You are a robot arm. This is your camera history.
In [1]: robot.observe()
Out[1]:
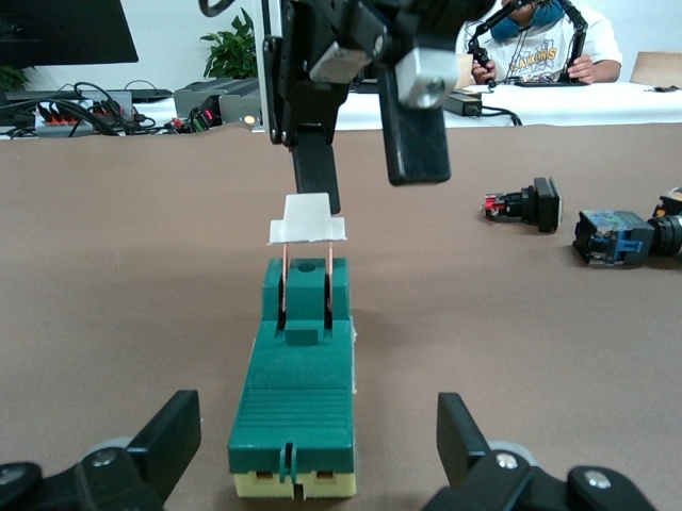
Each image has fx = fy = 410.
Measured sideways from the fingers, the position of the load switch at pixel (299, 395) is 0.7 centimeters to the left.
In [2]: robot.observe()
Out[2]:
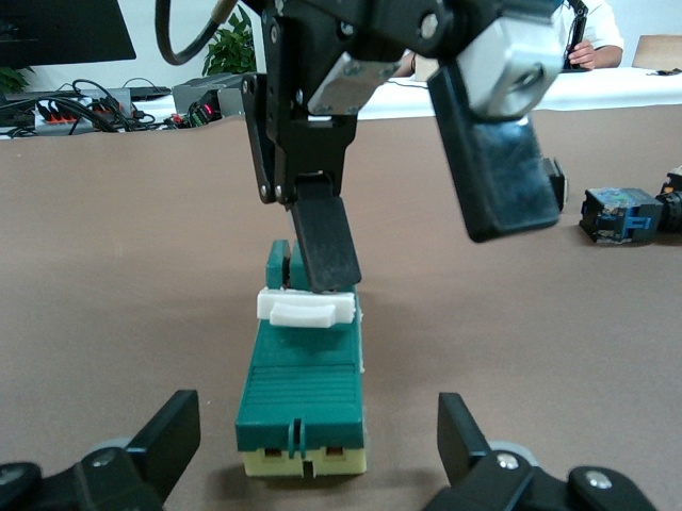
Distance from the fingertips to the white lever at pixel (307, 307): 4.4 centimeters.
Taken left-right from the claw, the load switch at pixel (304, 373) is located 0.5 centimeters to the left.
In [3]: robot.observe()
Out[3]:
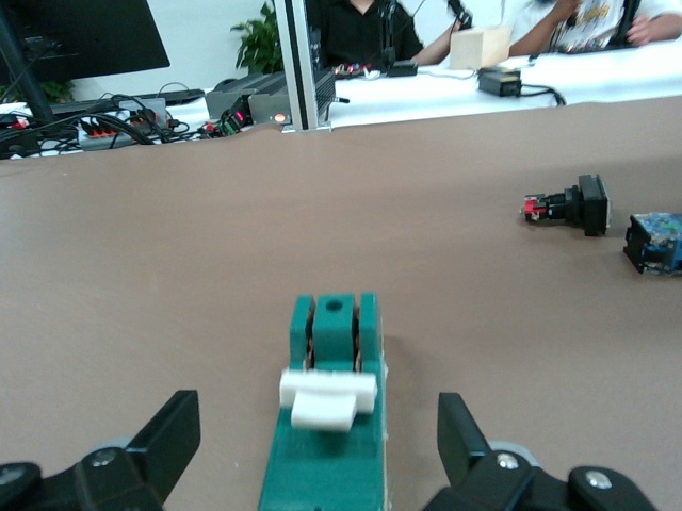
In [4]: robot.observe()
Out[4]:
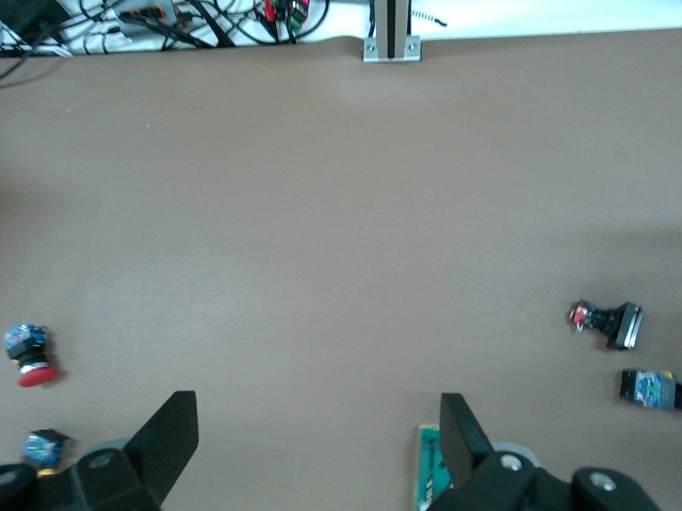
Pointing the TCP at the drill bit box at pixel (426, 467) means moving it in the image down.
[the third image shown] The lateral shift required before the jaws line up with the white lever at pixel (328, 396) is 0.4 centimeters to the right.
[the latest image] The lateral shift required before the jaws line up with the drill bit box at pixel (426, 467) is 9.6 centimeters to the right.
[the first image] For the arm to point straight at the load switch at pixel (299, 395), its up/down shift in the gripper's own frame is 1.1 centimeters up.
